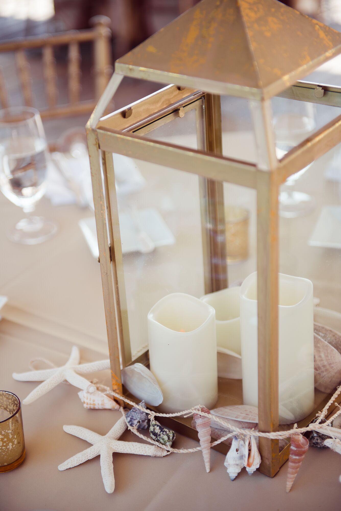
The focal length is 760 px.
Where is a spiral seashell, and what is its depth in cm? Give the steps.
Pixel: (204, 436)
Endpoints: (201, 407), (208, 471)
Span in the image = √((208 - 201)² + (471 - 407)²) = 64 px
True span ≈ 5.9 cm
Distance from the camera = focal length × true span / span in the image = 760 × 5.9 / 64 = 70.1 cm
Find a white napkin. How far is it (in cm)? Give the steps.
Pixel: (80, 181)
Endpoints: (46, 183), (141, 174)
Span in the image = √((141 - 46)² + (183 - 174)²) = 95 px
True span ≈ 15.2 cm
Distance from the camera = focal length × true span / span in the image = 760 × 15.2 / 95 = 121.6 cm
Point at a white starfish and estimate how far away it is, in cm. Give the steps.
Pixel: (107, 449)
Endpoints: (59, 465), (168, 451)
Span in the image = √((168 - 59)² + (465 - 451)²) = 110 px
True span ≈ 10.4 cm
Distance from the camera = focal length × true span / span in the image = 760 × 10.4 / 110 = 71.9 cm
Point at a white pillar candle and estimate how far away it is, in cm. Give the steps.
Pixel: (287, 346)
Endpoints: (279, 273), (288, 422)
Span in the image = √((288 - 279)² + (422 - 273)²) = 149 px
True span ≈ 13.6 cm
Distance from the camera = focal length × true span / span in the image = 760 × 13.6 / 149 = 69.4 cm
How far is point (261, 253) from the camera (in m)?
0.61
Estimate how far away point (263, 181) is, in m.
0.58
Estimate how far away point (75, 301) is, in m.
0.98
